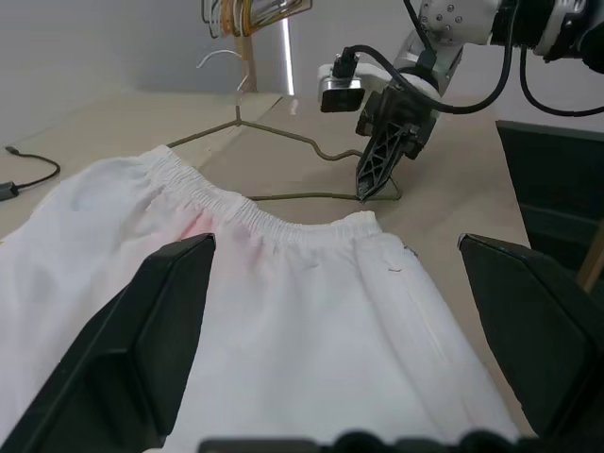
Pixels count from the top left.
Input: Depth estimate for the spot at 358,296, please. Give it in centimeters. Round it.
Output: 27 centimeters
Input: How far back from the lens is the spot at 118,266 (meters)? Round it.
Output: 0.28 meters
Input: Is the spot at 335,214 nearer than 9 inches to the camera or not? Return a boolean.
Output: false
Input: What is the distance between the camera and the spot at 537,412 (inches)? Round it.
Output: 3 inches
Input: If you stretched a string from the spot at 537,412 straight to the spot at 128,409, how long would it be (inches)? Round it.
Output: 3 inches
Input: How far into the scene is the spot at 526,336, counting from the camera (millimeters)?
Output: 76 millimeters
